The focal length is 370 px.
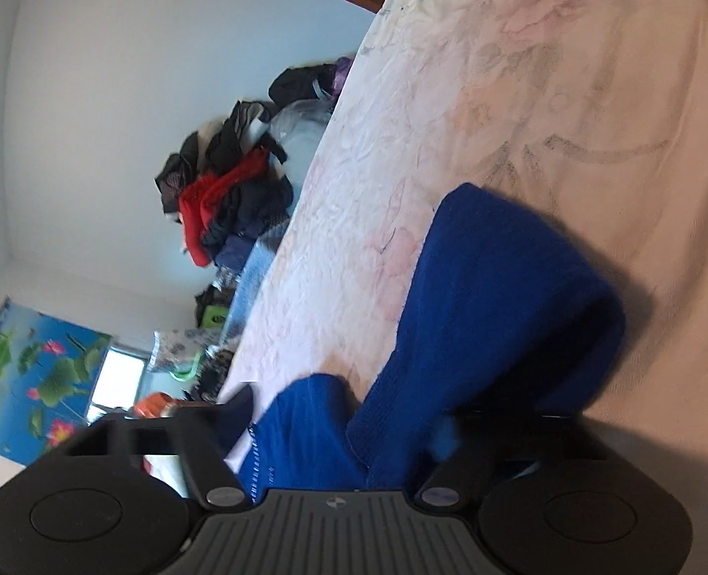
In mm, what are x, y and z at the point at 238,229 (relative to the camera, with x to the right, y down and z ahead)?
(-523, -267, 1587)

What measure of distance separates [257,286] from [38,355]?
91.35 inches

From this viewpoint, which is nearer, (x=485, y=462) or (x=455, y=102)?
(x=485, y=462)

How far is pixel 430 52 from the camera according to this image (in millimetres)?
207

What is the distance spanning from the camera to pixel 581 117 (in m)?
0.093

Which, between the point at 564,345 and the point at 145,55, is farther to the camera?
the point at 145,55

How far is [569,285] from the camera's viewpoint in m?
0.075

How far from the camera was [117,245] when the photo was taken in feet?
7.712

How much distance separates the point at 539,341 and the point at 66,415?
105.12 inches

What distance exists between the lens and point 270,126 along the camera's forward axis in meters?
1.642

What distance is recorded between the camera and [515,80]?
0.126m

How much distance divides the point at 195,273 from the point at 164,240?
36.4cm

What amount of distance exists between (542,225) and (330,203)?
0.245 m

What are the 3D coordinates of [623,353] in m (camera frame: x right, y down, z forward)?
(0.069, 0.016, 0.074)

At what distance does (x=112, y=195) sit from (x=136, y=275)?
0.738m

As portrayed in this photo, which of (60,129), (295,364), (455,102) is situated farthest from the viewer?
(60,129)

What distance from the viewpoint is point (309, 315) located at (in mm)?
289

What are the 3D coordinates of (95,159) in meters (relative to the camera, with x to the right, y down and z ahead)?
(-1.699, -0.879, 1.875)

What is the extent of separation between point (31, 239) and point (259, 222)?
92.03 inches

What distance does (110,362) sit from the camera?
2198mm

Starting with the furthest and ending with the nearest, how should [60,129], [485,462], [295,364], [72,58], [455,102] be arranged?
[60,129], [72,58], [295,364], [455,102], [485,462]

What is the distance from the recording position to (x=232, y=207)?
1.555m

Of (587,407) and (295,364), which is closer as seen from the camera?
(587,407)
